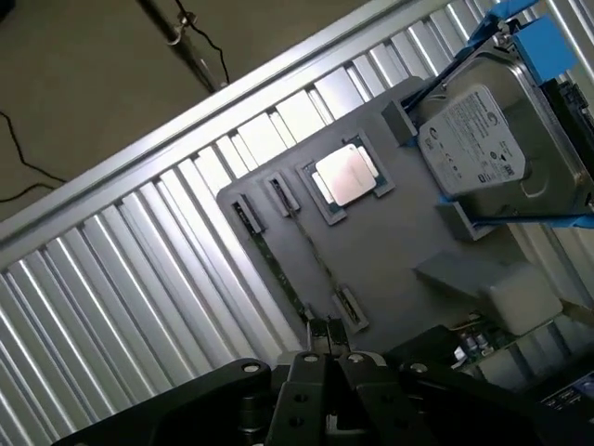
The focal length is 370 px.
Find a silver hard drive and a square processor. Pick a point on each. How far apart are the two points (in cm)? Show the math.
Silver hard drive: at (483, 148), depth ~ 22.3 cm
Square processor: at (349, 175), depth ~ 30.1 cm
Gap in the image plane ~ 7.1 cm
Depth gap = 30.1 - 22.3 = 7.8 cm
Straight-line distance = sqrt(gap in the image plane**2 + depth gap**2) = sqrt(7.1**2 + 7.8**2) = 10.5 cm
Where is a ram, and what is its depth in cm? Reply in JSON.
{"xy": [279, 270], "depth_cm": 30.9}
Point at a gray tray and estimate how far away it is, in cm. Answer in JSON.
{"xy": [399, 241], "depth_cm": 31.5}
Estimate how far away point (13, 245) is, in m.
0.328
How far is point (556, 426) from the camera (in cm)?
7.6
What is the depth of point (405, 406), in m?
0.081
